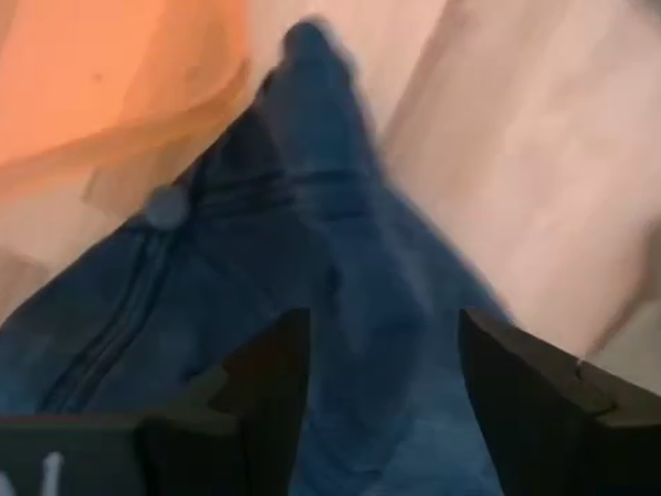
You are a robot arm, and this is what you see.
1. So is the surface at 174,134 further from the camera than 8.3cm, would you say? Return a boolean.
true
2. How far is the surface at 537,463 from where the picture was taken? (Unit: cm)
6.9cm
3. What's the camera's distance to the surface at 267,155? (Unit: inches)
6.3in
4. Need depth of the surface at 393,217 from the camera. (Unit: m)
0.169m
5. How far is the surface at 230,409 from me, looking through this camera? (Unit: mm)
61mm
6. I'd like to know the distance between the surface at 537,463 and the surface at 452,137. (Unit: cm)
13.2cm
